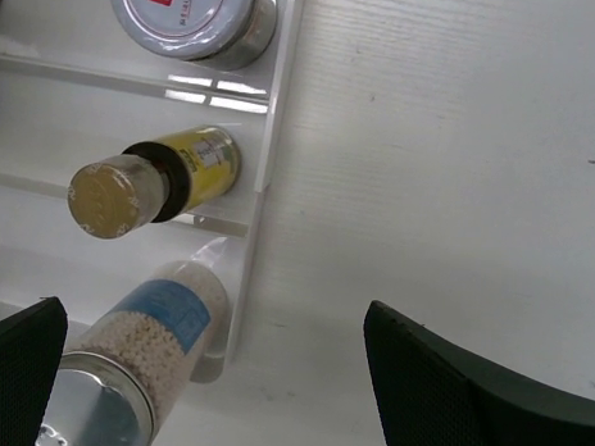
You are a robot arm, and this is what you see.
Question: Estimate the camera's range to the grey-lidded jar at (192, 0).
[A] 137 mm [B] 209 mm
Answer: B

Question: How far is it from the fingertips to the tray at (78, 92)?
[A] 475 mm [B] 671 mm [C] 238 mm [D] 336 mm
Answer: C

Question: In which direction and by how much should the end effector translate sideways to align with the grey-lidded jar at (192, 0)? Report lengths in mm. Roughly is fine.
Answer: Left by 12 mm

